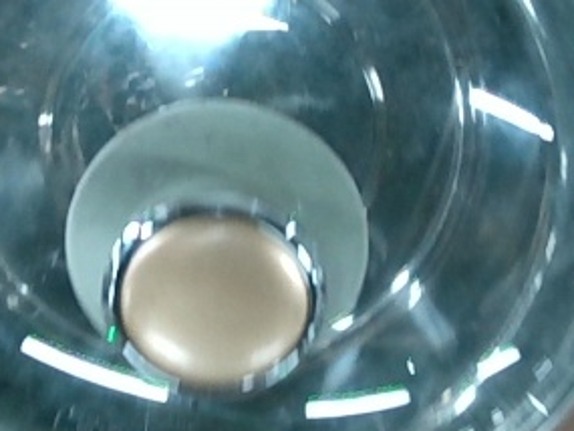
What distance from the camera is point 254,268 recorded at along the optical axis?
0.149 metres

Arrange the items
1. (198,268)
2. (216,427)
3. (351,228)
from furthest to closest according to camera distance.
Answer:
(216,427), (351,228), (198,268)

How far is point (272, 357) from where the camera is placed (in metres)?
0.155

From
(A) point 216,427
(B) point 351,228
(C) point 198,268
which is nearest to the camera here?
(C) point 198,268

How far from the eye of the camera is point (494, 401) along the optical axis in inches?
9.19

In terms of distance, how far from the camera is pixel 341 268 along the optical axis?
0.558 feet

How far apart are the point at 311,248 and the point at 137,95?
0.310ft

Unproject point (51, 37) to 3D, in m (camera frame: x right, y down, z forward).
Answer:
(-0.068, -0.051, 0.221)

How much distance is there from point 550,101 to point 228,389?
118mm

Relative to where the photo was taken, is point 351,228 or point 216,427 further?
point 216,427

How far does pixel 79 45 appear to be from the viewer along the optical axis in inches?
8.75

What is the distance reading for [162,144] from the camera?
0.522 feet

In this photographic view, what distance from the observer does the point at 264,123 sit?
6.35 inches

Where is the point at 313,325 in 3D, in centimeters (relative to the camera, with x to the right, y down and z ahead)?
(0.5, 2.1, 15.5)

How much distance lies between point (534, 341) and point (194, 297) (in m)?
0.121

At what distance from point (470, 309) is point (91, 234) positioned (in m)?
0.123

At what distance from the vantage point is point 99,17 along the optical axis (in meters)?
0.218

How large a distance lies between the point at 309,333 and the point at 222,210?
0.030m

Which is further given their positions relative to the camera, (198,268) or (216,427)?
(216,427)

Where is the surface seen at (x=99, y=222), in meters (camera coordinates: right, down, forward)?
(-0.039, 0.001, 0.162)

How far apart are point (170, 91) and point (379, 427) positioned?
12.0 centimetres

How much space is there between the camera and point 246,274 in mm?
149

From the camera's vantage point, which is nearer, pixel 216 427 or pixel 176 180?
pixel 176 180
